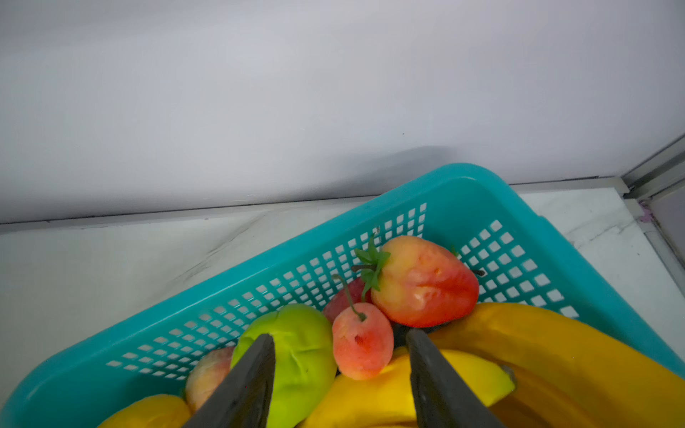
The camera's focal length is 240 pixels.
After a horizontal mirror of the image, is the orange-red fruit at pixel 362,341 found to the left or right of the yellow fruit at pixel 162,411?

left

If y coordinates were measured upward from the bottom edge of the photo, which of the yellow fruit at pixel 162,411 or the green fruit at pixel 298,327 would have the smaller y?

the yellow fruit

Splitting the image down the middle and listing items per half, on which half's list, right or left, does the teal basket at pixel 457,207 not appear?

left

Between the yellow fruit at pixel 162,411 and the orange-red fruit at pixel 362,341, which would min() with key set to pixel x return, the orange-red fruit at pixel 362,341 or the yellow fruit at pixel 162,411?

the yellow fruit

